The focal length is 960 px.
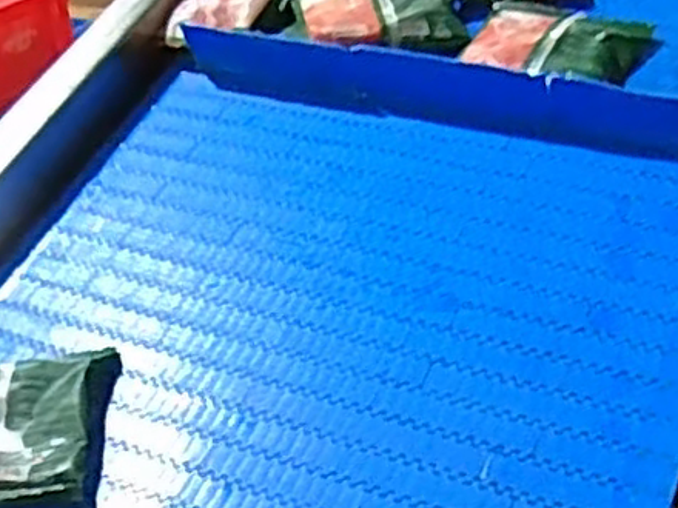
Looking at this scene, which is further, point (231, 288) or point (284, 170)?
point (284, 170)

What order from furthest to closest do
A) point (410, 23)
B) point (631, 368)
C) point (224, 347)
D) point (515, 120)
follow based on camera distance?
point (410, 23), point (515, 120), point (224, 347), point (631, 368)

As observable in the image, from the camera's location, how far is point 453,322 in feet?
2.195

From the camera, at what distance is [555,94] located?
761 millimetres

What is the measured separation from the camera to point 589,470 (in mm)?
569

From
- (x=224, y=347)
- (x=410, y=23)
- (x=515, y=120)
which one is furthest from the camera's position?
(x=410, y=23)

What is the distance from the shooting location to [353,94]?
0.850 meters

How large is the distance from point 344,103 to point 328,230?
153 millimetres

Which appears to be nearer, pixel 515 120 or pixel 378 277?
pixel 378 277

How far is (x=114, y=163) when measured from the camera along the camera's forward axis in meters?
0.856

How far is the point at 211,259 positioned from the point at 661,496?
38.4 centimetres

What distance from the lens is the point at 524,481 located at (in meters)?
0.572

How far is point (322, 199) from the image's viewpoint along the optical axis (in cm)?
78.1

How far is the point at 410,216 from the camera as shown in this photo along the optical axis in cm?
74.9

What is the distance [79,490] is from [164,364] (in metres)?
0.119

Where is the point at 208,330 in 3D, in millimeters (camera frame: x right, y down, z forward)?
(-95, 56, 709)

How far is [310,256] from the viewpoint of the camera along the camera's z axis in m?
0.741

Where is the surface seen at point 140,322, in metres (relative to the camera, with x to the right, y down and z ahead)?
(-0.148, 0.052, 0.727)

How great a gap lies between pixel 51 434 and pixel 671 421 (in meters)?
0.400

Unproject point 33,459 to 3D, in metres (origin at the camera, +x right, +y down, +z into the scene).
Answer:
(-0.198, 0.134, 0.625)

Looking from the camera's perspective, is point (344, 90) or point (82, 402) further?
point (344, 90)

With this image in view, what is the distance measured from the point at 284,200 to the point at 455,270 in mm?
166

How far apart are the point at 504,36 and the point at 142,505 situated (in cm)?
50.7
